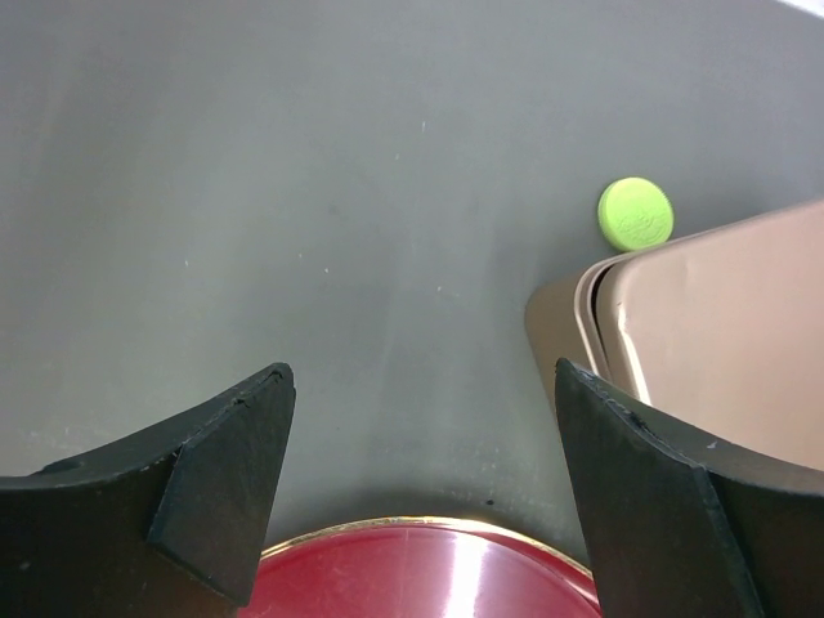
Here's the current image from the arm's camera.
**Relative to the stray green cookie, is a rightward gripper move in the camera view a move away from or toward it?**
toward

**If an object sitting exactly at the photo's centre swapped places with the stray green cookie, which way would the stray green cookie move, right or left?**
left

